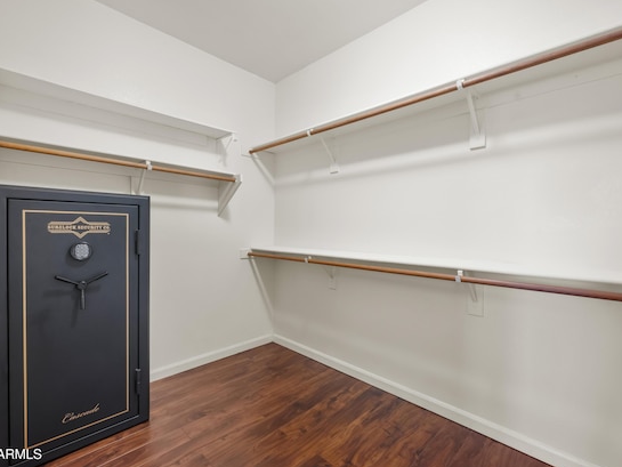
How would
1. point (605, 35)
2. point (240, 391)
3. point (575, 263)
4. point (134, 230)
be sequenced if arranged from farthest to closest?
1. point (240, 391)
2. point (134, 230)
3. point (575, 263)
4. point (605, 35)

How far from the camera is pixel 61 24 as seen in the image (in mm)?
2039

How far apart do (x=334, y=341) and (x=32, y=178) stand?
2411 mm

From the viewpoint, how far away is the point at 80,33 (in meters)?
2.11

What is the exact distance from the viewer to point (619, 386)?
137cm

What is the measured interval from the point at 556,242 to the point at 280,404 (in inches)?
76.5

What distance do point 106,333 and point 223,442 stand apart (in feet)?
2.97

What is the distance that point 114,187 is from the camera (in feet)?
7.50

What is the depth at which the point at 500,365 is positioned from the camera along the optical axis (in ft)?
5.67

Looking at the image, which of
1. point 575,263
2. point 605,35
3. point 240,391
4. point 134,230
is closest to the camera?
point 605,35

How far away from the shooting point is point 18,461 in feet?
5.16

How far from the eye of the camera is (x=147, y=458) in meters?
1.67

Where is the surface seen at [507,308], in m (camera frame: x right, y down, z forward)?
(1.12, 0.43, 1.71)

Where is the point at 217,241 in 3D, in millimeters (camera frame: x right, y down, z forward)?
(-837, 71, 2843)

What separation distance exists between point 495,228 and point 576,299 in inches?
20.1

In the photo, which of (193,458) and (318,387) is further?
(318,387)

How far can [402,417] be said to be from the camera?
6.45 feet

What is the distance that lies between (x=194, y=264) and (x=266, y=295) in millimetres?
845

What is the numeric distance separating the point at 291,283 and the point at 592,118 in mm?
2525

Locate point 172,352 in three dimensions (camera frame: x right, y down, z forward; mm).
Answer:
(-1119, 968, 2587)

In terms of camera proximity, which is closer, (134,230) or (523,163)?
(523,163)

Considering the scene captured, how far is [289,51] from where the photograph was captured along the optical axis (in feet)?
8.86

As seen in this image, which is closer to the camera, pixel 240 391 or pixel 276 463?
pixel 276 463
